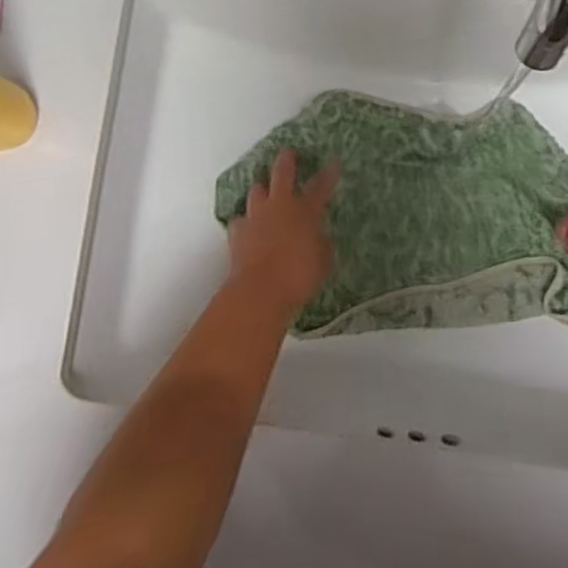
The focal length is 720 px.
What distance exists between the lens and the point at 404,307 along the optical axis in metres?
0.667

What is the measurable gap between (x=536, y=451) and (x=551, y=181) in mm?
230

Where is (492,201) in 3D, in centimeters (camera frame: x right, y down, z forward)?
(19.6, -8.1, 66.8)

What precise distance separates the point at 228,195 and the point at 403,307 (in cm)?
18.9

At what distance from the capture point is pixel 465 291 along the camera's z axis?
0.661 metres

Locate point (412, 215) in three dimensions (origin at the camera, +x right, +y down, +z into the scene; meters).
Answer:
(0.123, -0.069, 0.677)

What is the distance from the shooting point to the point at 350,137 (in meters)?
0.676

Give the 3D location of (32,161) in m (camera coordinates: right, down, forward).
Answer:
(-0.215, -0.109, 0.615)

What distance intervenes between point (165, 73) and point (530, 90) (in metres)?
0.334

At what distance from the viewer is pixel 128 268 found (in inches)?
24.81

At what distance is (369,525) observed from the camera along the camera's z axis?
0.580 meters

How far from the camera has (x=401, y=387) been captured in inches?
25.89

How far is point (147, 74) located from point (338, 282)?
255 mm

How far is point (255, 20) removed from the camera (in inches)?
24.25

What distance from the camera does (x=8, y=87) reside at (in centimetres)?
50.3

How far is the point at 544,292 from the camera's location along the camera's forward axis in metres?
0.630
